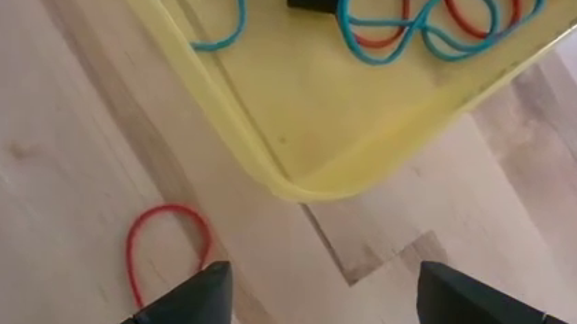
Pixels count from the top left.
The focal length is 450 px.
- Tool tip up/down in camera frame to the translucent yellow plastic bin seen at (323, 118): up
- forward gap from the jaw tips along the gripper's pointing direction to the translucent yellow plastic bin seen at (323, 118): 9 cm
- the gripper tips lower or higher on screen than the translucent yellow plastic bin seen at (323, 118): lower
